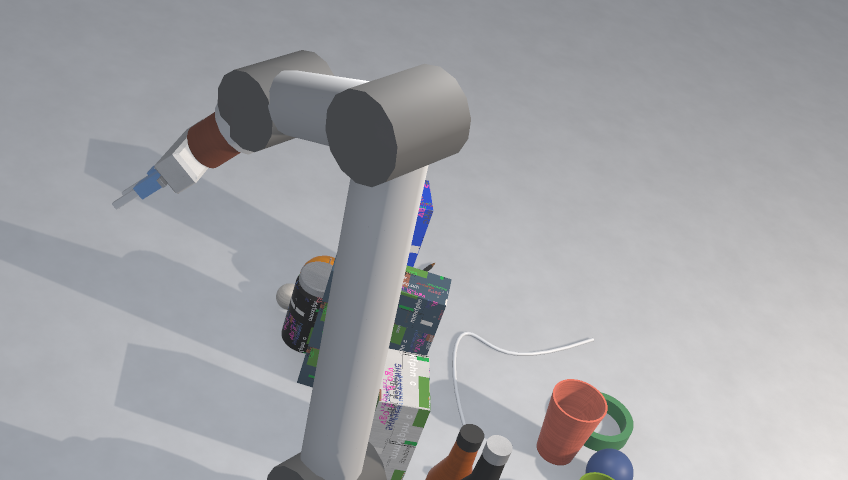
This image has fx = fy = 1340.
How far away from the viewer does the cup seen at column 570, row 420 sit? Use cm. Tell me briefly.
I'd estimate 183 centimeters.
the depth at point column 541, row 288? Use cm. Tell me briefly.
About 220 centimeters.
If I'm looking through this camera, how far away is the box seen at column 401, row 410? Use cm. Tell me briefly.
168 centimeters or so.
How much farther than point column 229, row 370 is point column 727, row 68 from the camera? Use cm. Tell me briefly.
It's 109 centimeters deeper.
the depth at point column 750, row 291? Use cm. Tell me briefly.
235 centimeters.
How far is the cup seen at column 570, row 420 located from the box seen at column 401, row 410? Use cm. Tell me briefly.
Somewhere around 28 centimeters.
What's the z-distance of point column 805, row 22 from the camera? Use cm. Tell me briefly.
Point column 805, row 22 sits about 325 centimeters away.
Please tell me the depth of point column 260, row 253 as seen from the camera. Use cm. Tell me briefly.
Point column 260, row 253 sits about 207 centimeters away.
